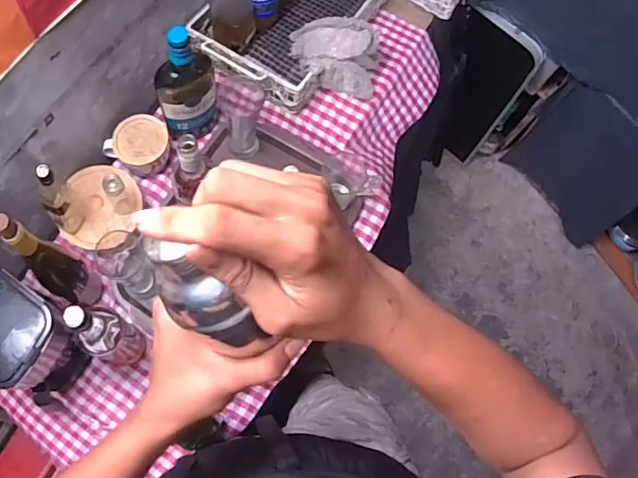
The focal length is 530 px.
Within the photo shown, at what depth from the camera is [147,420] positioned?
0.361m

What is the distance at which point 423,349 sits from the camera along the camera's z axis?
1.114ft

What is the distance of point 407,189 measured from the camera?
5.955 ft

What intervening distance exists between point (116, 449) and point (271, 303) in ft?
0.642

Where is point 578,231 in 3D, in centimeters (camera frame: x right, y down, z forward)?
(99.9, 0.4, 183.5)

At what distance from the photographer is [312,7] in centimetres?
104.5

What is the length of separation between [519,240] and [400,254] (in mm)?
466

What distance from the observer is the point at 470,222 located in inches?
70.54

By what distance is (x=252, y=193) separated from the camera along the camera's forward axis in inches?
10.57

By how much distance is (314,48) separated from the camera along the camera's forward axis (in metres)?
0.881

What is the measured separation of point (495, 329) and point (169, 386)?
5.151 ft

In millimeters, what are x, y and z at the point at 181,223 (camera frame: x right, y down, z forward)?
(-68, -7, 254)

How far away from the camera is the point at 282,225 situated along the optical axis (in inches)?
10.41

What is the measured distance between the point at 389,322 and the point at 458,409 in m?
0.102

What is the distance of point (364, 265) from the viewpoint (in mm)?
318

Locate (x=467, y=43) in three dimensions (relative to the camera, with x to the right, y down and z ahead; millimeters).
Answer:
(454, -546, 1418)
